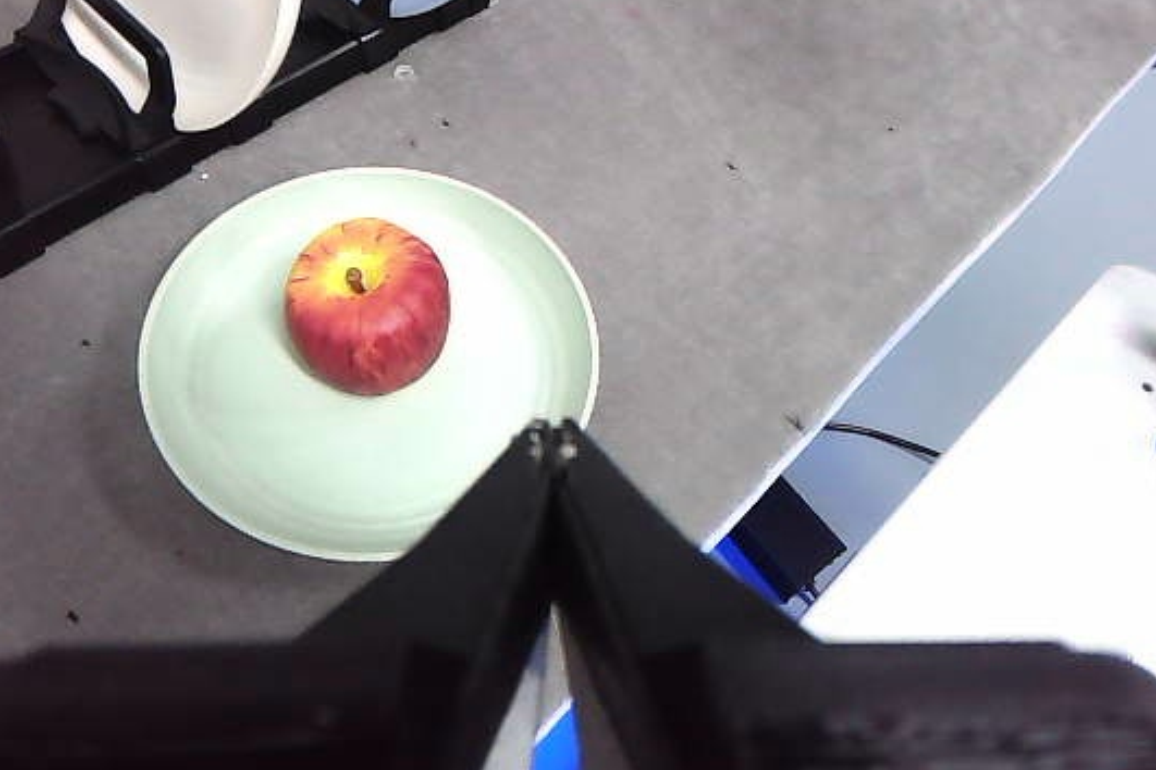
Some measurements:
Estimate depth: the plate at pixel <321, 470>. Looks like 43.1 cm.
What's the grasp width for the apple at pixel <369, 286>? The apple at pixel <369, 286>: about 7.0 cm.
